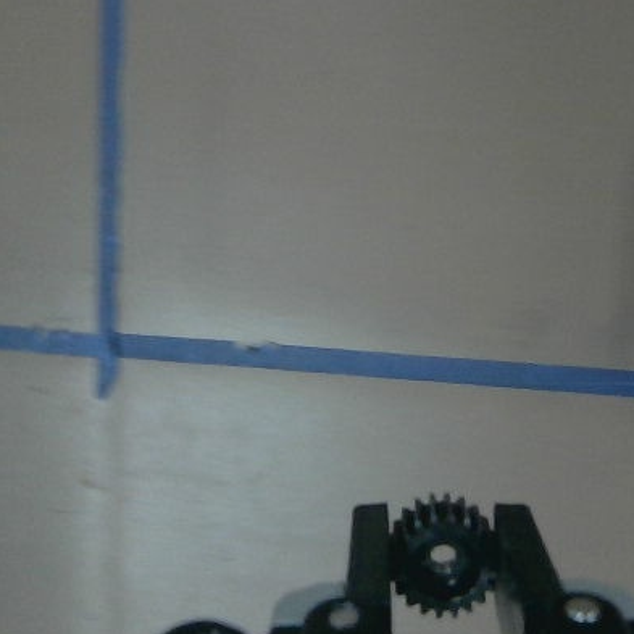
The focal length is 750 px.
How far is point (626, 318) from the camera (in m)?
0.283
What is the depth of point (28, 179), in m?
0.308
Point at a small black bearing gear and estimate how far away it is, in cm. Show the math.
Position in the image: (441, 538)
Edges: (442, 499), (442, 615)
Apparent span = 615 - 499 = 116 px
Real span ≈ 2.2 cm
Distance from the camera = focal length · real span / apparent span = 750 · 2.2 / 116 = 14.2 cm
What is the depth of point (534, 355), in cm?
28.8
